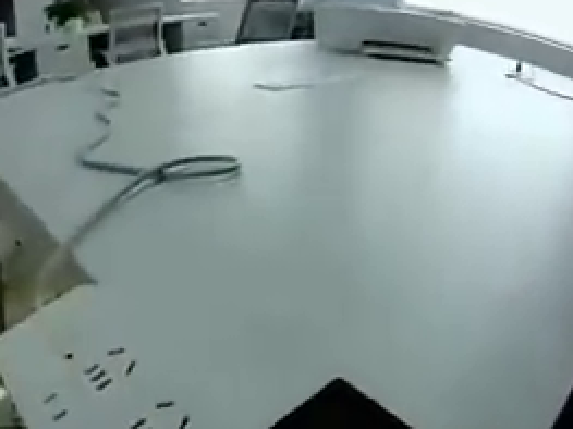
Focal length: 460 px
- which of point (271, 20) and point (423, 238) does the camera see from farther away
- Point (271, 20)
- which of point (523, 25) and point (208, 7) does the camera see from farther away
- Point (208, 7)
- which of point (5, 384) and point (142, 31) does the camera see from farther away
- Point (142, 31)
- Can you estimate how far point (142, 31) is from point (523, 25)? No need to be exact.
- 9 feet
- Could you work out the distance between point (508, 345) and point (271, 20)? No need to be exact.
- 11 feet
